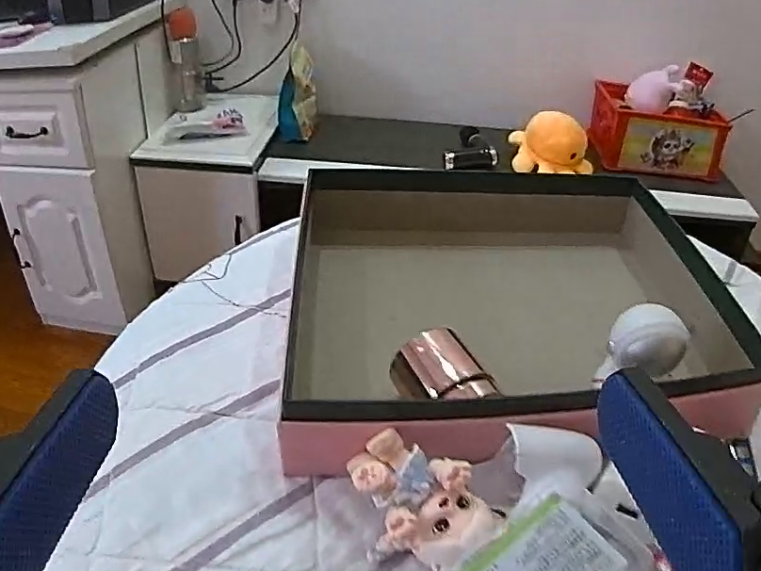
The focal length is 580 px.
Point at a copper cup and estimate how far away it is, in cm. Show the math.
Pixel: (441, 366)
Opposite edges: (391, 365), (478, 363)
Size in the image = √((478 − 391)² + (365 − 363)²) = 87 px
Actual size ≈ 4.7 cm
Depth = focal length × actual size / size in the image = 580 × 4.7 / 87 = 31.3 cm
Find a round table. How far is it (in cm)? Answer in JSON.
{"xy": [196, 537], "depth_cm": 23.8}
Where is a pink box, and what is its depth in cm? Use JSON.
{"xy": [724, 402], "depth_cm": 26.4}
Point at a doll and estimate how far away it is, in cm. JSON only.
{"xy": [427, 504], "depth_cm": 23.3}
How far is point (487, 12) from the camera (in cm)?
137.7
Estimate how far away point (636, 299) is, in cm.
40.0
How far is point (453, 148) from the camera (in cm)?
137.8
